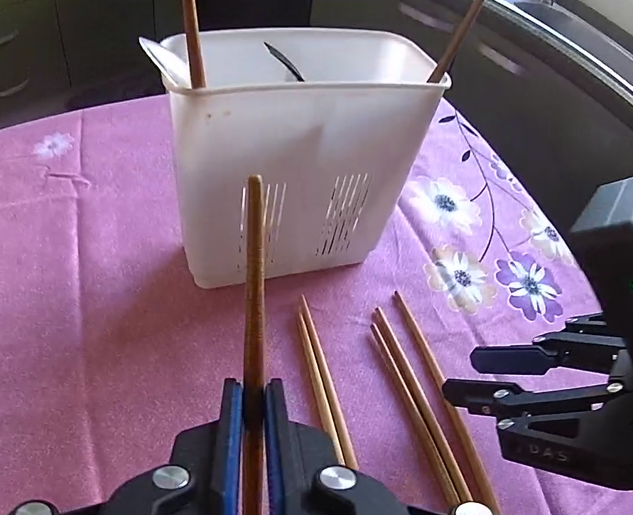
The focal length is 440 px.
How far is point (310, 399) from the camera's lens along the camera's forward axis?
25.8 cm

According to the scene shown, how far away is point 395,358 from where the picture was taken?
0.285m

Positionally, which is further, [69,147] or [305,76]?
[69,147]

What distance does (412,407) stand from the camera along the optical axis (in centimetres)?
26.3

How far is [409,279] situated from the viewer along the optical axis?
0.330 metres

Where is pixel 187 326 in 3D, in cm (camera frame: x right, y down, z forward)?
(-8.3, 4.4, 27.2)

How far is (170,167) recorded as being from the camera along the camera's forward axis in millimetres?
363

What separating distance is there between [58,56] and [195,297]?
5.312 feet

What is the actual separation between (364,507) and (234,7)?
54.78 inches

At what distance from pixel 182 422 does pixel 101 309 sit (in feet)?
0.322

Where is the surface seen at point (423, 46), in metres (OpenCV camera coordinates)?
(0.228, -0.425, 0.799)

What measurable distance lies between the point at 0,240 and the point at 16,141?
5.56 inches

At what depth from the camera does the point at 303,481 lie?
0.266ft

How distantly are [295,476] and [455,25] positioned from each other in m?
0.843

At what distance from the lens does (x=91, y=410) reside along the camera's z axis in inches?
8.83

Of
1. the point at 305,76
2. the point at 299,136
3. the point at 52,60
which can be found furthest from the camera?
the point at 52,60

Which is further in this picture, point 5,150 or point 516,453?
point 5,150

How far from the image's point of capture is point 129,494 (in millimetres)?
67

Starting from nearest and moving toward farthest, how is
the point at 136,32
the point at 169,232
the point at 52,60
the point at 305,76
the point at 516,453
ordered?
the point at 516,453 → the point at 305,76 → the point at 169,232 → the point at 52,60 → the point at 136,32

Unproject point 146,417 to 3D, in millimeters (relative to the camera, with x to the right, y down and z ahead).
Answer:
(-98, 94, 230)

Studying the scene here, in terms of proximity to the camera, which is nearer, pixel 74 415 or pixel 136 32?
pixel 74 415

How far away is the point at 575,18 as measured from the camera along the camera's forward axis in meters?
0.844

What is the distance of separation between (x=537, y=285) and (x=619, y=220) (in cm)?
25.0
